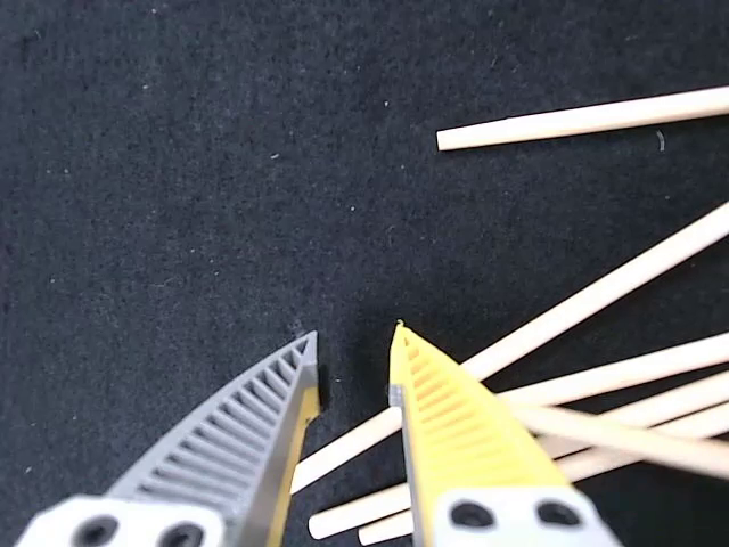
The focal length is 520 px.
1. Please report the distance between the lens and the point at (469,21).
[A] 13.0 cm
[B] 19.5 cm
A
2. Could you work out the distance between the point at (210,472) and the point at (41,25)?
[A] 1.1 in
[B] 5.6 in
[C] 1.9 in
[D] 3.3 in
B
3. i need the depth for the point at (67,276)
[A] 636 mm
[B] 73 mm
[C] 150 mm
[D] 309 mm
C
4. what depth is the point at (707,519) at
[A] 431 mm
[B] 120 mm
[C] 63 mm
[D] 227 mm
B
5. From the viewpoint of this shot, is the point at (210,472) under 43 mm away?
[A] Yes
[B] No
B
